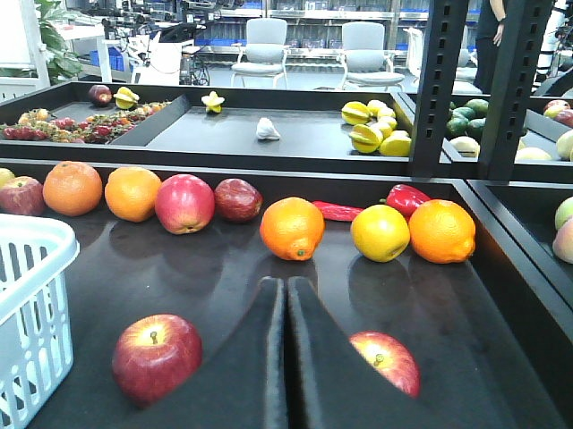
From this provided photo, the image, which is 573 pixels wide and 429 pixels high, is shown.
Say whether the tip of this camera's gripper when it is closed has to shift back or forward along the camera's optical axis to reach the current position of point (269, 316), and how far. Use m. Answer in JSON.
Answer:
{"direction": "back", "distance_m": 0.027}

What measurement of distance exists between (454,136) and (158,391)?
41.99 inches

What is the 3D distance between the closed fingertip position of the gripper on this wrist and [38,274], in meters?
0.301

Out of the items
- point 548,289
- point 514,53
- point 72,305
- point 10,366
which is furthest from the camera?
point 514,53

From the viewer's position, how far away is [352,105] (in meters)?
1.345

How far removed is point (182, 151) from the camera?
0.887 metres

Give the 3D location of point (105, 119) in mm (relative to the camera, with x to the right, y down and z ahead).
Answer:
(-530, -234, 1290)

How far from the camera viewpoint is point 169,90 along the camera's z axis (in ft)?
4.968

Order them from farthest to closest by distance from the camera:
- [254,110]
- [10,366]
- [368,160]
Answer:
[254,110] > [368,160] > [10,366]

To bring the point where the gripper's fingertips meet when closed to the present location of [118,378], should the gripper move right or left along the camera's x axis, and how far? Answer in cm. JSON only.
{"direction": "left", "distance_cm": 14.6}

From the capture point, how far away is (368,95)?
1473mm

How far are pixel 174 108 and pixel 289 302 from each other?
1.374 meters

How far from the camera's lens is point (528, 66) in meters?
0.703

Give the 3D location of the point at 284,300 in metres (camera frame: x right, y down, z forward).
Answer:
(-0.001, 0.023, 0.102)

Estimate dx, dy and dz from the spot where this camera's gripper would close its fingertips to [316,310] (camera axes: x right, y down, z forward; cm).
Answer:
(0.6, -0.6, -2.2)

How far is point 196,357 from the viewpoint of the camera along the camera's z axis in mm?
401

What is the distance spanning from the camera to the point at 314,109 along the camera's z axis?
1518 millimetres

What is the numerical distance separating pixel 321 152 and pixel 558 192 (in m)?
0.530

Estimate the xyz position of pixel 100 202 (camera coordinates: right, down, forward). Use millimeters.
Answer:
(-344, 4, 818)

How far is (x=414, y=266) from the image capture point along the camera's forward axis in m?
0.644

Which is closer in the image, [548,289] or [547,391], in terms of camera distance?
[547,391]

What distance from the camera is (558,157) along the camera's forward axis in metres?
1.111

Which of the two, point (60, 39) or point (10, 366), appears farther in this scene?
point (60, 39)

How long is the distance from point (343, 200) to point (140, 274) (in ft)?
1.199

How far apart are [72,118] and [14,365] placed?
1180 millimetres

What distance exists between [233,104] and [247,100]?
0.052m

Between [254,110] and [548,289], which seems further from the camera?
[254,110]
